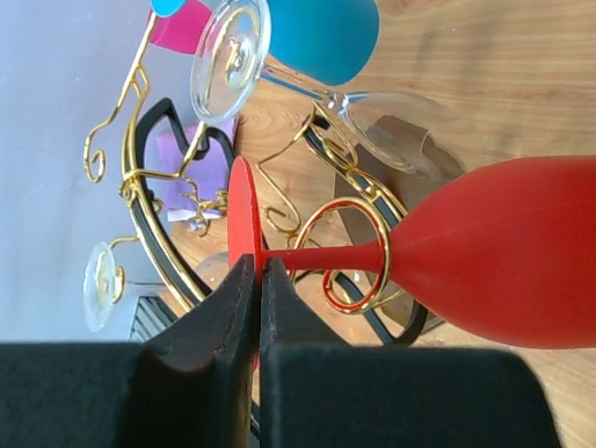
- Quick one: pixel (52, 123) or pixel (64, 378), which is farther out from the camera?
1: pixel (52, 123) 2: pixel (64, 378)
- 1
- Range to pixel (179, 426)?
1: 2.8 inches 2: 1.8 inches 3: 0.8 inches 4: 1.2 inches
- 2
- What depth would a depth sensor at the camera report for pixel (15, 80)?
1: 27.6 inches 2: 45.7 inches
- 1
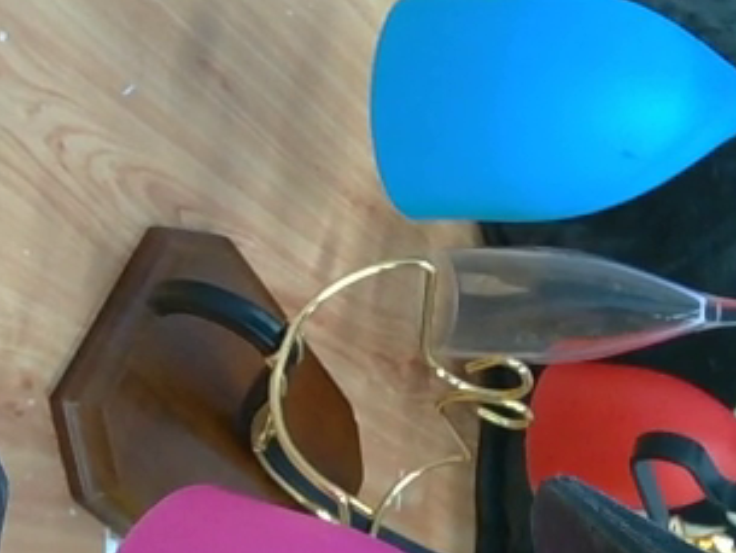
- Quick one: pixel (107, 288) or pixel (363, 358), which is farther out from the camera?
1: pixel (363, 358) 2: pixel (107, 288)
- 1
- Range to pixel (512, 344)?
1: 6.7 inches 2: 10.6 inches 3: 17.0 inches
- 3
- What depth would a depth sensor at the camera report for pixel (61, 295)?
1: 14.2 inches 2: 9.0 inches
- 1
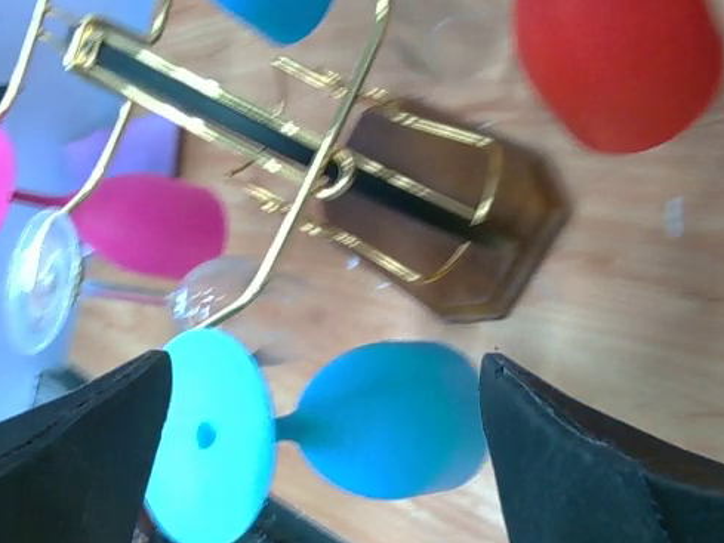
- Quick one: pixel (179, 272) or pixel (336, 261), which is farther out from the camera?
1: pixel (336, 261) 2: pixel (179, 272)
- 1
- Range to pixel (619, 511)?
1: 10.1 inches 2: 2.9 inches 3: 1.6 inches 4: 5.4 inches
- 2
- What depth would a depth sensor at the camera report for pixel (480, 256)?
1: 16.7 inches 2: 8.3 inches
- 1
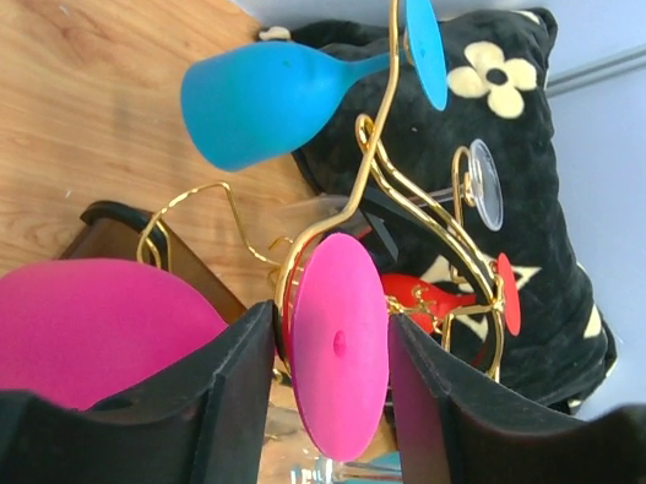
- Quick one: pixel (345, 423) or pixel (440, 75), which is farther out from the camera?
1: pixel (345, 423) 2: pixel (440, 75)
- 2
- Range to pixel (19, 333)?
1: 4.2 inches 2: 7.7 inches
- 2
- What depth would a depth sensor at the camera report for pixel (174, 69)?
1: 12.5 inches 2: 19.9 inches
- 2
